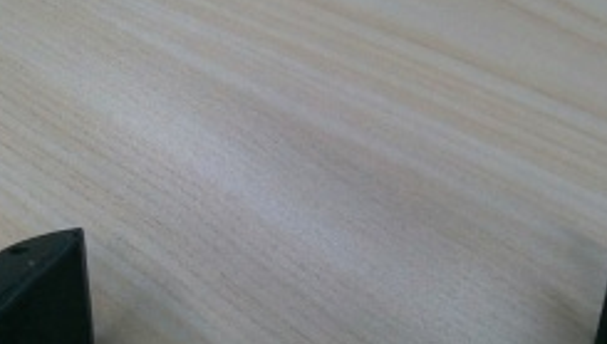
**Of the spot at pixel (68, 214) and the spot at pixel (600, 48), which one is farther from the camera?**
the spot at pixel (600, 48)

**What distance is the spot at pixel (395, 280) from the camera at? Report lengths in millimeters.**
104 mm

**How far is the spot at pixel (585, 290) from me, looking through this camera? Report lengths in millimeters.**
104 mm

